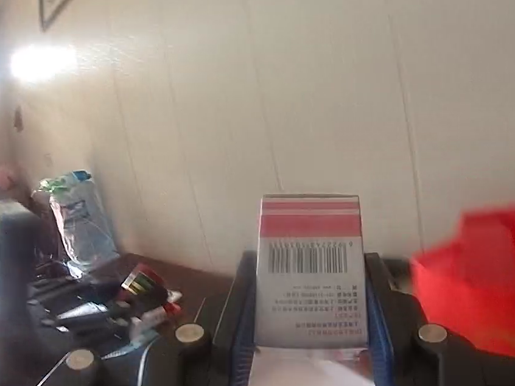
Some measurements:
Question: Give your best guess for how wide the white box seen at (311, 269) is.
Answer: 33 millimeters

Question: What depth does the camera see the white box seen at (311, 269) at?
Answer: 111 millimeters

